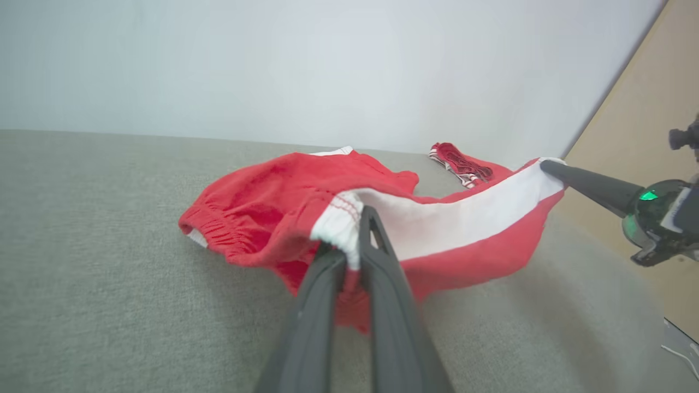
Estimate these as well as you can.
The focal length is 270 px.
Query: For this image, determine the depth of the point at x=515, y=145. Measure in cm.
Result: about 95.8cm
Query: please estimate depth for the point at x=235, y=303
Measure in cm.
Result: about 18.6cm
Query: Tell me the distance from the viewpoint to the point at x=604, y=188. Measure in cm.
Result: about 23.4cm
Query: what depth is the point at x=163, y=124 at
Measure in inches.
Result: about 20.0in
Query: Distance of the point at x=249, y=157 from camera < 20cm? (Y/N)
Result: N
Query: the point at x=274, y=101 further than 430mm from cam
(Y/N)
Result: Y
